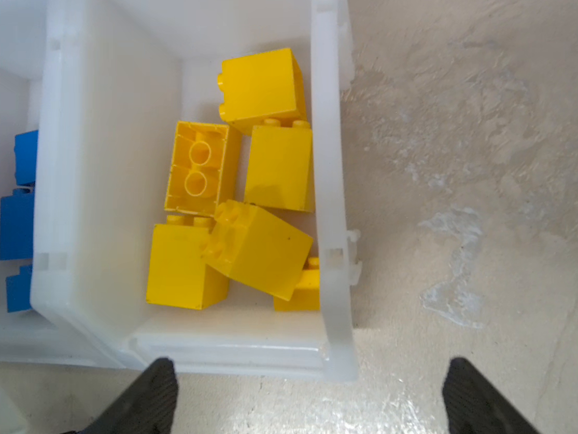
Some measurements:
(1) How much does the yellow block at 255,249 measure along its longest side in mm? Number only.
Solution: 48
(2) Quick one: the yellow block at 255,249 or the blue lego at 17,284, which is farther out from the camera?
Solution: blue lego
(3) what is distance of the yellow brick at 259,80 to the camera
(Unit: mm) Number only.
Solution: 182
